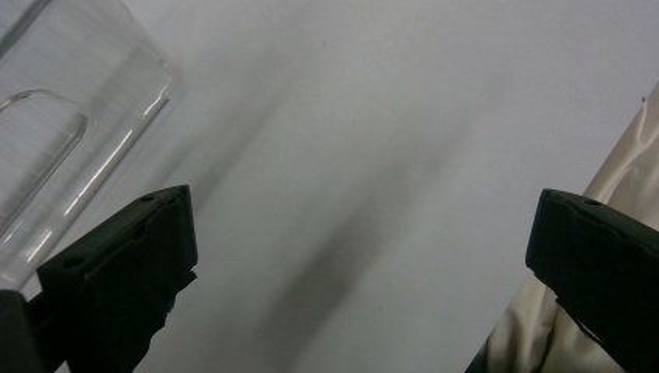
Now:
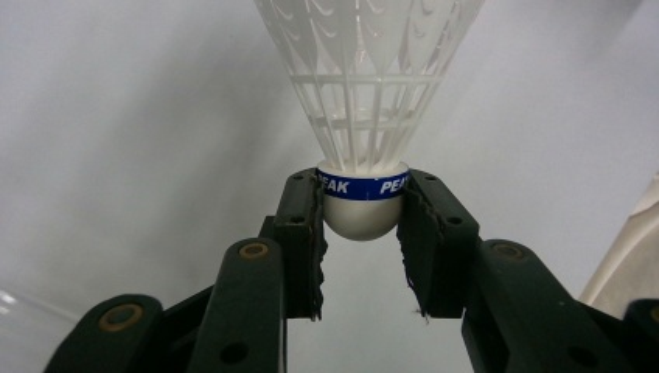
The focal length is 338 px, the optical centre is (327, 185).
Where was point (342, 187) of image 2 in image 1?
out of view
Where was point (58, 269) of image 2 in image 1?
out of view
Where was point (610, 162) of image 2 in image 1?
out of view
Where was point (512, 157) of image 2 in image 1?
out of view
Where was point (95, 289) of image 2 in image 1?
out of view
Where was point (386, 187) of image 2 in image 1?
out of view
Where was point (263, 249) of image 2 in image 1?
on the gripper
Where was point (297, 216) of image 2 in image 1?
on the gripper
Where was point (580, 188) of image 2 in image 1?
out of view
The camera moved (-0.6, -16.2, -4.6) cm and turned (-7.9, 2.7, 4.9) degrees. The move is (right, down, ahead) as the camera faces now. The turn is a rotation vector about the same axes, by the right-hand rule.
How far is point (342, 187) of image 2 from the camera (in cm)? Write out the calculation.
Match in image 1: out of view, so can't triangulate
Estimated depth ≈ 9.1 cm
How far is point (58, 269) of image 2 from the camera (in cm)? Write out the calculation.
Match in image 1: out of view, so can't triangulate
Estimated depth ≈ 16.7 cm
